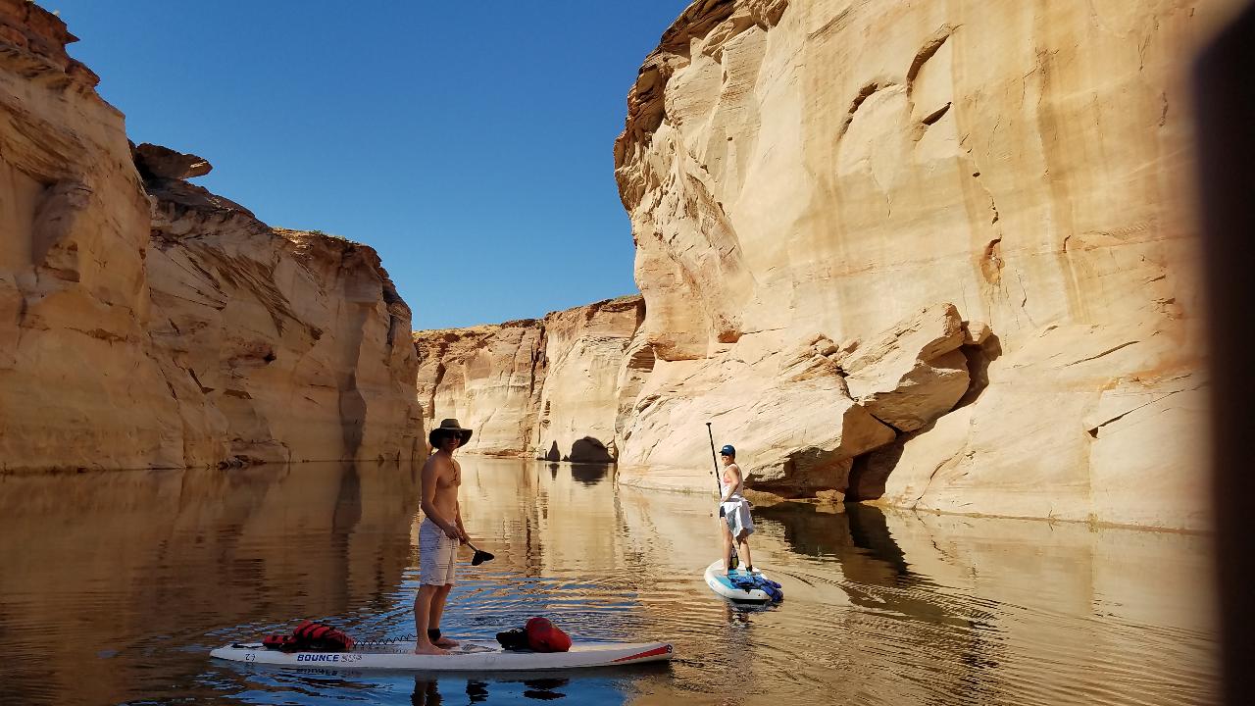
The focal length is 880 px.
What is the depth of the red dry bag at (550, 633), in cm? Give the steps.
Endpoints: (526, 638), (571, 638)
Actual span ~ 29.5 cm
Span in pixels = 571 - 526 = 45 px
Distance = focal length * actual span / span in pixels = 880 * 29.5 / 45 = 576.9 cm
